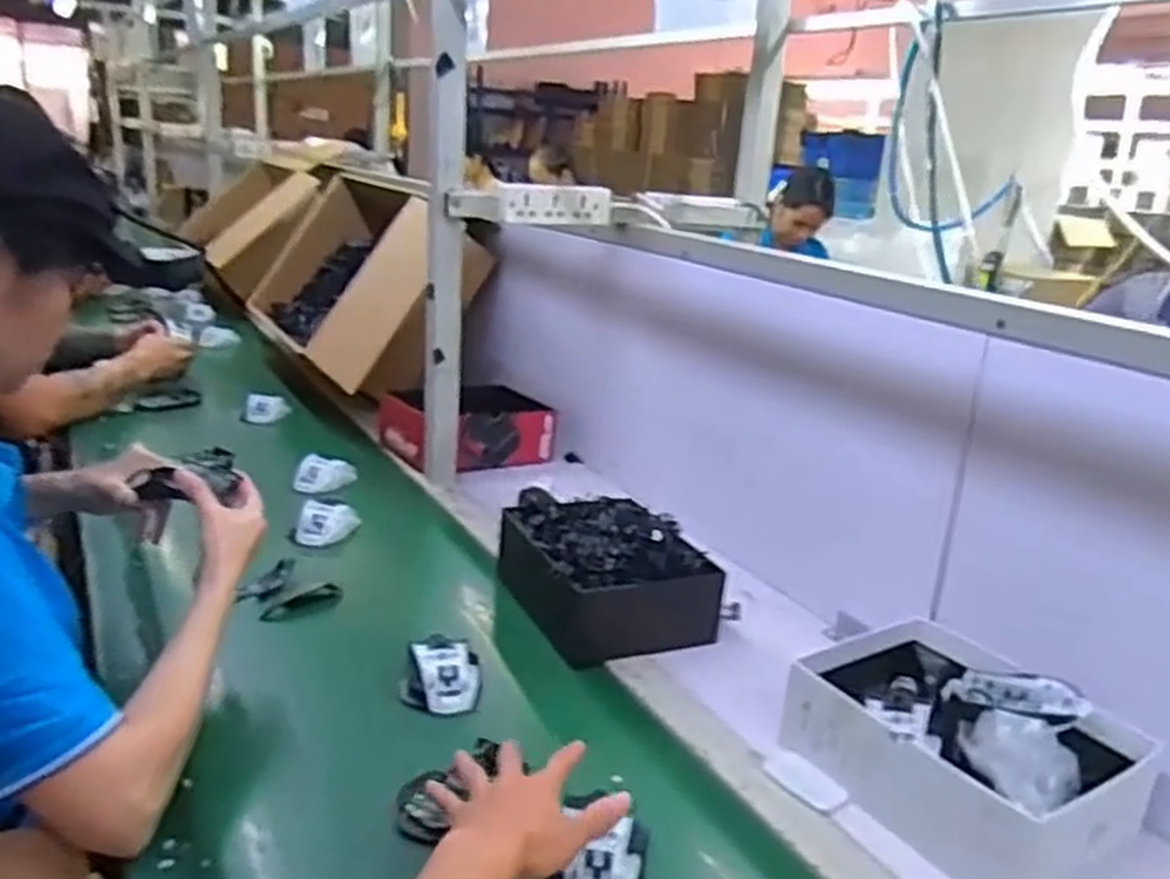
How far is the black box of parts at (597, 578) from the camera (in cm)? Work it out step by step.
Edge pixels: (497, 574), (725, 574)
Physical size ≈ 26.4 cm
Size in the image = 725 - 497 = 228 px
Focal length ≈ 910 px
Depth = focal length · physical size / size in the image = 910 · 26.4 / 228 = 105.4 cm
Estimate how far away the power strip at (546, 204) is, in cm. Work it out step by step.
Edge pixels: (499, 203), (612, 207)
Physical size ≈ 16.1 cm
Size in the image = √((612 - 499)² + (207 - 203)²) = 113 px
Depth = focal length · physical size / size in the image = 910 · 16.1 / 113 = 129.7 cm
